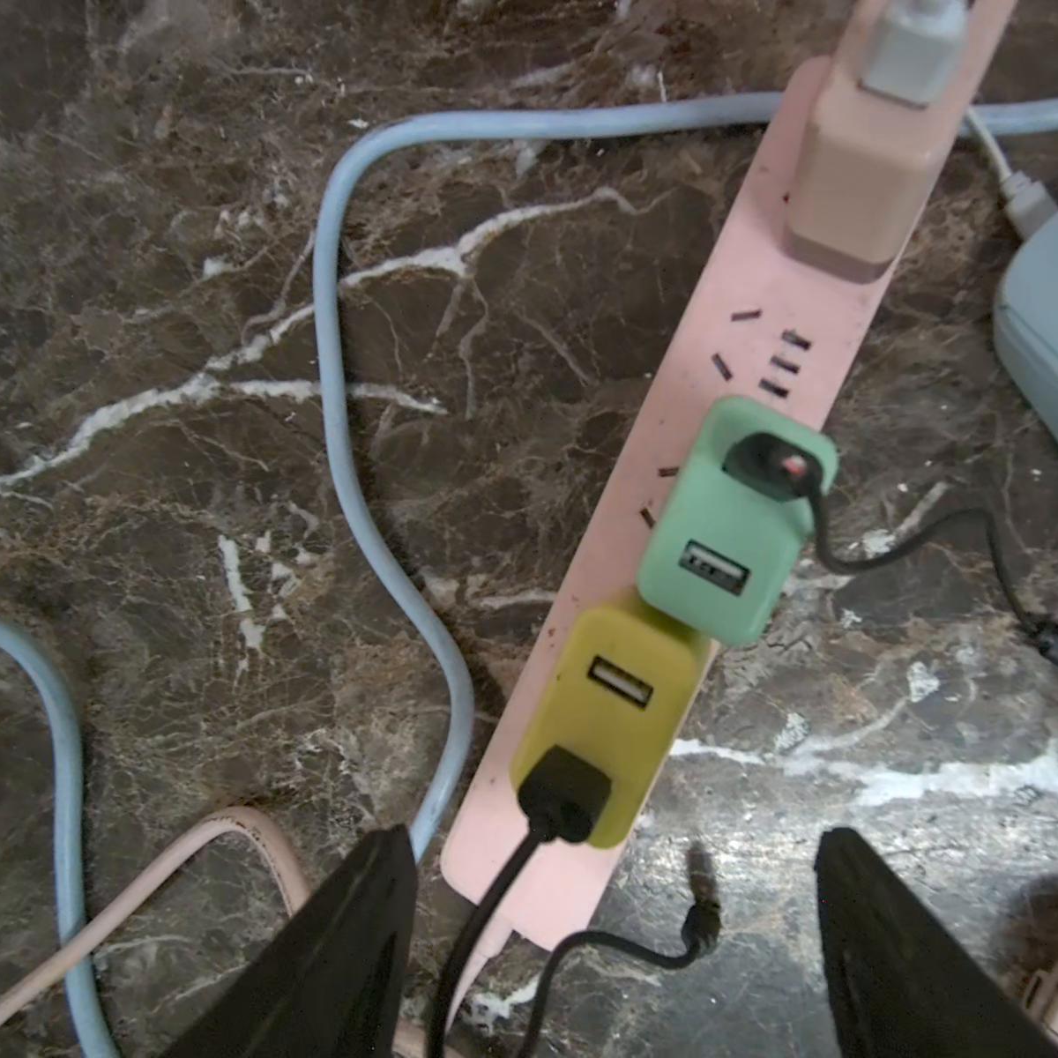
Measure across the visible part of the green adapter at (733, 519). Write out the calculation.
Physical size ≈ 2.5 cm
Edge pixels: (673, 490), (800, 551)
Size in the image = √((800 − 673)² + (551 − 490)²) = 141 px
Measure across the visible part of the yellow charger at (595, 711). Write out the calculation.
Physical size ≈ 2.5 cm
Edge pixels: (546, 689), (670, 745)
Size in the image = √((670 − 546)² + (745 − 689)²) = 136 px
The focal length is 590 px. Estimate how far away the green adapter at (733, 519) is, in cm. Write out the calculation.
Distance = focal length × physical size / size in the image = 590 × 2.5 / 141 = 10.5 cm
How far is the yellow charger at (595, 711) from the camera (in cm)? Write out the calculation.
Distance = focal length × physical size / size in the image = 590 × 2.5 / 136 = 10.8 cm
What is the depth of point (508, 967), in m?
0.189
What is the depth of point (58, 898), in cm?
20.9
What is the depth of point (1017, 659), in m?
0.167
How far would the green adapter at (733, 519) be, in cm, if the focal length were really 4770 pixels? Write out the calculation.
Distance = focal length × physical size / size in the image = 4770 × 2.5 / 141 = 84.6 cm
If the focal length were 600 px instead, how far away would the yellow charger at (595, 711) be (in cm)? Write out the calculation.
Distance = focal length × physical size / size in the image = 600 × 2.5 / 136 = 11.0 cm
